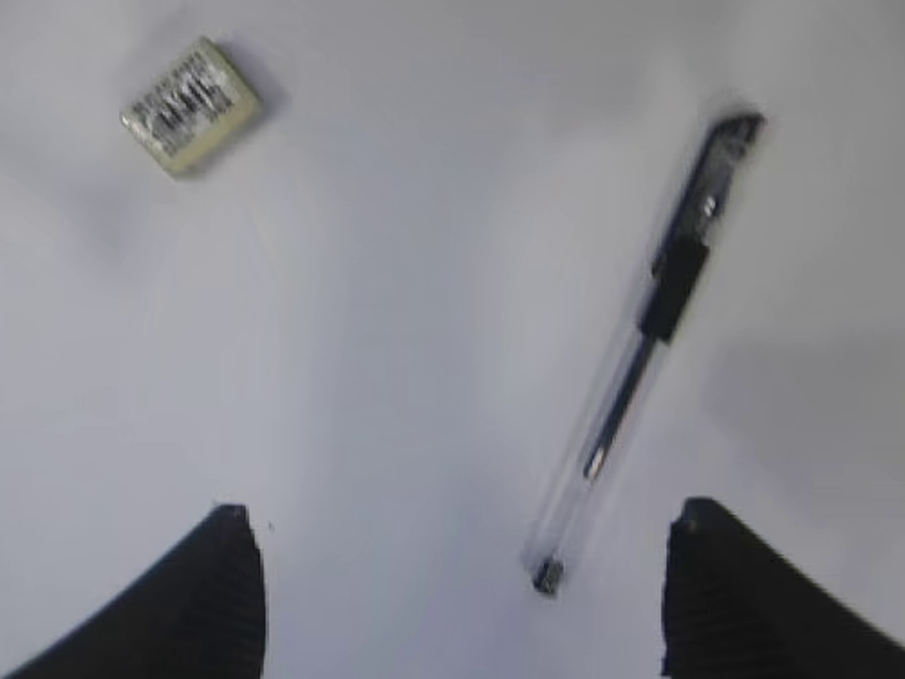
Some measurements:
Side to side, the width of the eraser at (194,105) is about 1.3 inches.
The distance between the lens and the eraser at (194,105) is 9.5 inches.
